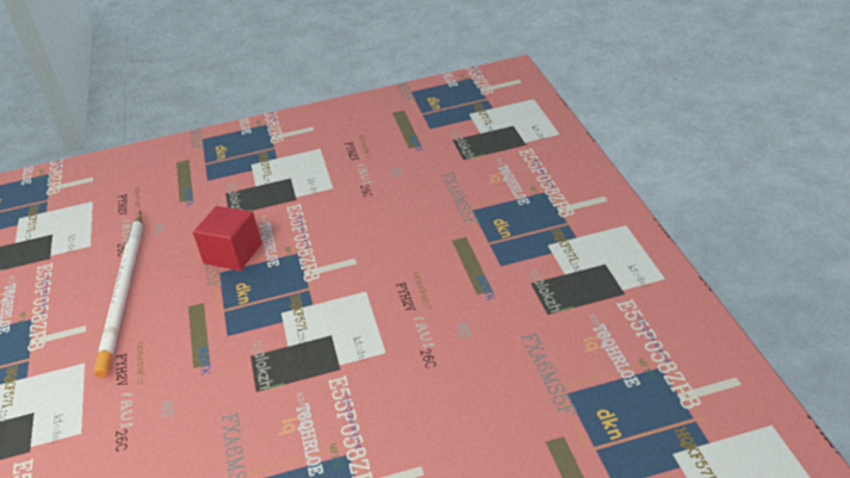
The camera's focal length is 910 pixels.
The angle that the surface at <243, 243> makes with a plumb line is 0 degrees.
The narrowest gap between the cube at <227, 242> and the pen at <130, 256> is 4 cm.
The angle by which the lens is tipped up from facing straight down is 51 degrees.
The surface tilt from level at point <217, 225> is 0 degrees.
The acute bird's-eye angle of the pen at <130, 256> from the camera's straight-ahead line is 1 degree.
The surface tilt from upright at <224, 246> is 0 degrees.
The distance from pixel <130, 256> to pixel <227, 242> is 7 cm.
